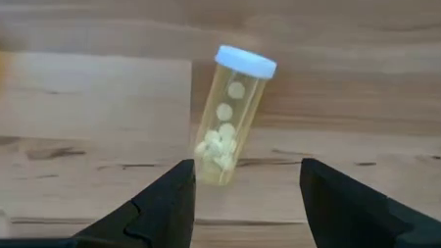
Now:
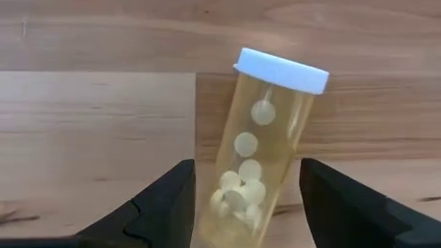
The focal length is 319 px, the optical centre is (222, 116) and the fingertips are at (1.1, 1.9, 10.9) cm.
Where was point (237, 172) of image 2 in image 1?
[217, 131]
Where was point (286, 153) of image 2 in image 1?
[250, 119]
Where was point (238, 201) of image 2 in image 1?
[216, 150]
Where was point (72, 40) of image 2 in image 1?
[112, 36]
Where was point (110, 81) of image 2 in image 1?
[135, 64]
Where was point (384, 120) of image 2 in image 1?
[326, 101]
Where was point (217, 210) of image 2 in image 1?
[202, 156]
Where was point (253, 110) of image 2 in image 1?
[229, 88]
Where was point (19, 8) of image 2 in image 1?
[81, 14]
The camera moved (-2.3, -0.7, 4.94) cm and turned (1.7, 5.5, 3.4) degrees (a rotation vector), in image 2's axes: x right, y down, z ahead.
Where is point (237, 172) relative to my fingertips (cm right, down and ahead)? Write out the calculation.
Same point in image 1: (217, 131)
Lens distortion: small
Without the rotation = (217, 131) rotated by (-1.7, -5.5, -3.4) degrees = (187, 142)
Disparity in x = 187 - 237 = -50 px
Pixels from centre = 187 - 222 = -35 px
Depth = (focal length · move right - pixels from centre · move ahead) / disparity = (319 · (-2.3) - (-35) · 4.94) / (-50) = (-733.7 - (-172.9)) / (-50) = -560.8 / (-50) = 11.2 cm
Right of the camera = (x - centre x) · depth / focal length = (237 - 222) · 11.2 / 319 = 0.5 cm
Down from the camera = (y - centre y) · depth / focal length = (172 - 116) · 11.2 / 319 = 2.0 cm
From the fingertips = (right, down, depth) - fingertips = (0.5, 2.0, 11.2) - (1.1, 1.9, 10.9) = (-0.6, 0.1, 0.3) cm
Between the fingers? yes
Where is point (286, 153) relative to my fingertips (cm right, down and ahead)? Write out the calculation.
Same point in image 1: (250, 119)
Lens distortion: small
Without the rotation = (250, 119) rotated by (-1.7, -5.5, -3.4) degrees = (220, 128)
Disparity in x = 220 - 286 = -66 px
Pixels from centre = 220 - 222 = -2 px
Depth = (focal length · move right - pixels from centre · move ahead) / disparity = (319 · (-2.3) - (-2) · 4.94) / (-66) = (-733.7 - (-9.88)) / (-66) = -723.82 / (-66) = 11.0 cm
Right of the camera = (x - centre x) · depth / focal length = (286 - 222) · 11.0 / 319 = 2.2 cm
Down from the camera = (y - centre y) · depth / focal length = (153 - 116) · 11.0 / 319 = 1.3 cm
From the fingertips = (right, down, depth) - fingertips = (2.2, 1.3, 11.0) - (1.1, 1.9, 10.9) = (1.1, -0.6, 0.1) cm
Between the fingers? yes
